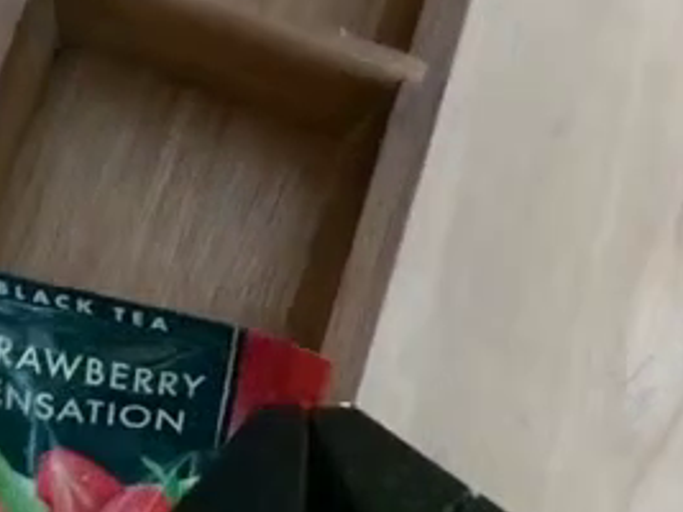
1. Tell me the distance from the camera to pixel x=344, y=139.
Options: 18.0 cm | 28.0 cm
18.0 cm
2. Tell me the distance from the camera to pixel x=170, y=90.
Options: 17.8 cm | 37.9 cm
17.8 cm
3. Tell me the distance from the camera to pixel x=566, y=487.
Options: 9.4 cm | 19.3 cm | 13.4 cm | 6.5 cm
19.3 cm
4. Tell me the distance from the camera to pixel x=674, y=277.
Options: 20.9 cm | 95.2 cm | 44.6 cm | 9.8 cm
20.9 cm
